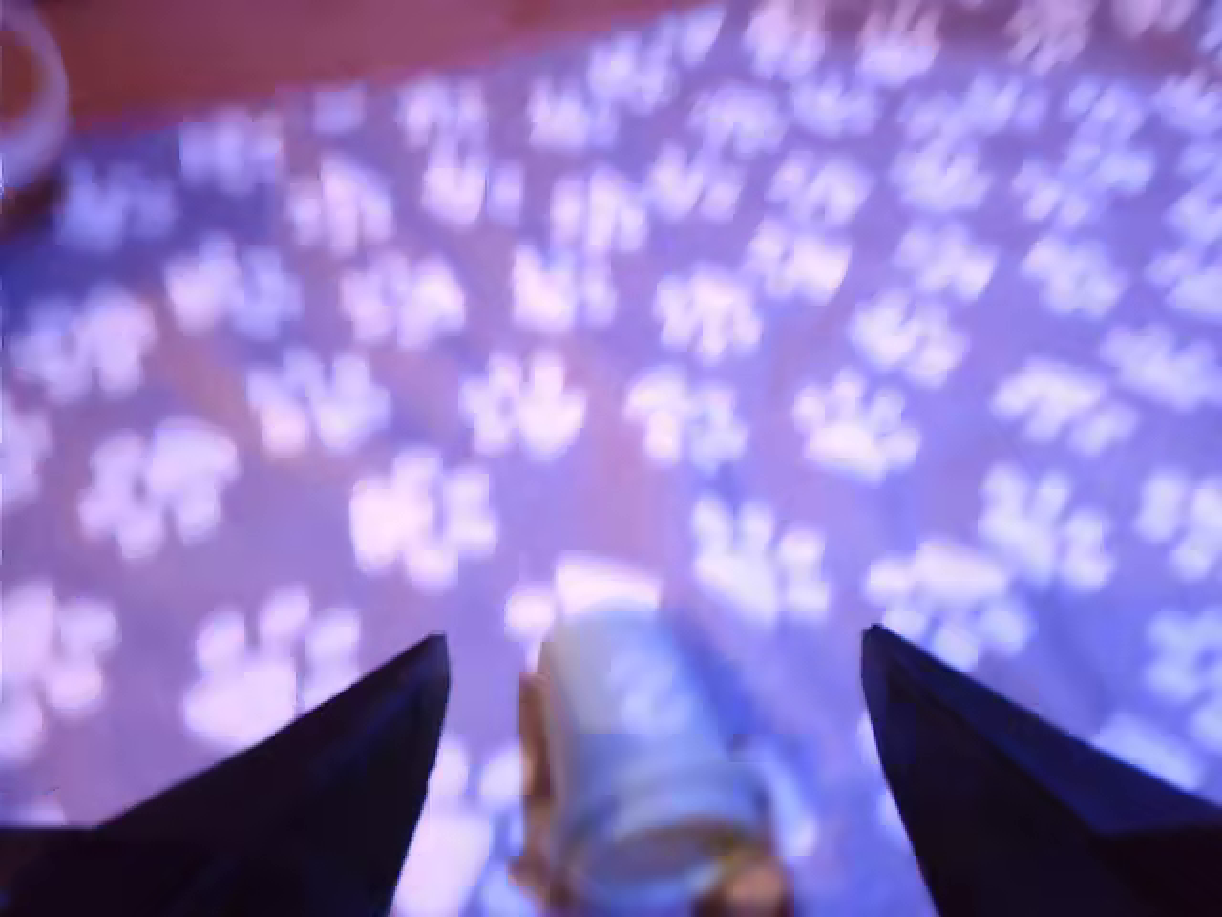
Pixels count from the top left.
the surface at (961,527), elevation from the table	0 mm
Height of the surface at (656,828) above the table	27 mm
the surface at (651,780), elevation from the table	29 mm
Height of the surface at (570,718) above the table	21 mm
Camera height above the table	155 mm
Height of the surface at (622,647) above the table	19 mm
